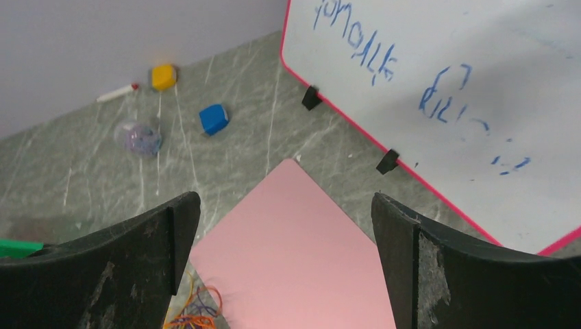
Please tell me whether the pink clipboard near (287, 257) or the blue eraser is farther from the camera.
The blue eraser.
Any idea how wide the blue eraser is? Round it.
Around 5 cm.
